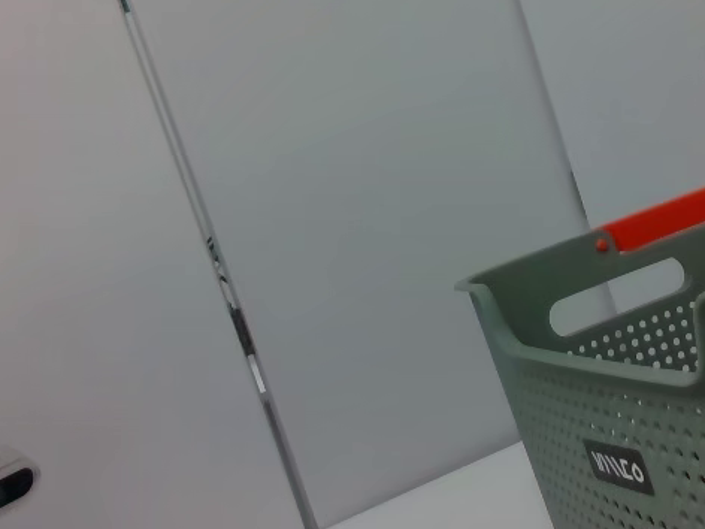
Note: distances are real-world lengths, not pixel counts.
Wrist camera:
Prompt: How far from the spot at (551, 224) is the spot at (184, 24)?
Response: 40.1 centimetres

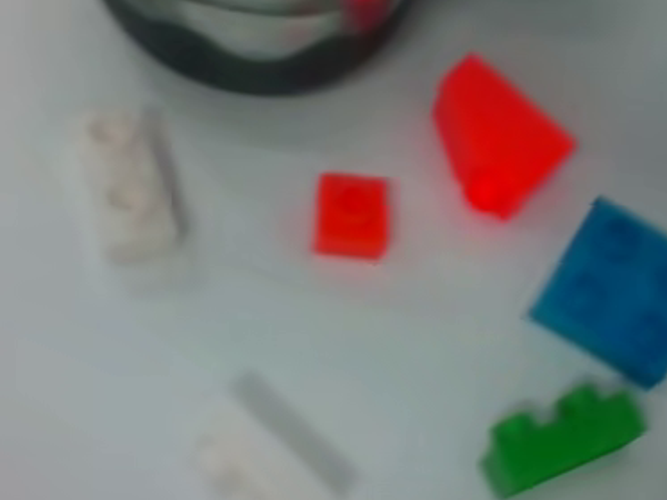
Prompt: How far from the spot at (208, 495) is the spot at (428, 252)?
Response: 7.3 centimetres

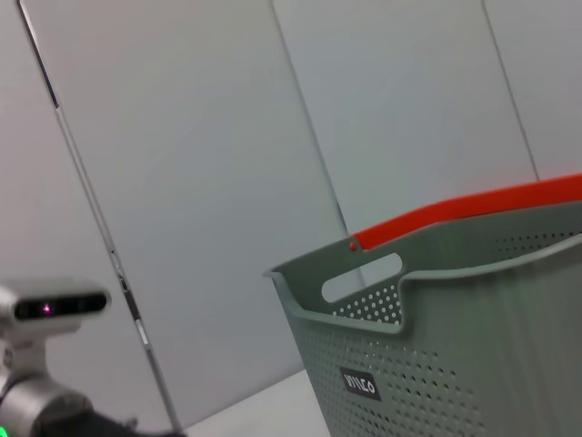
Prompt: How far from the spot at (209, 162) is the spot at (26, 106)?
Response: 26.0 centimetres

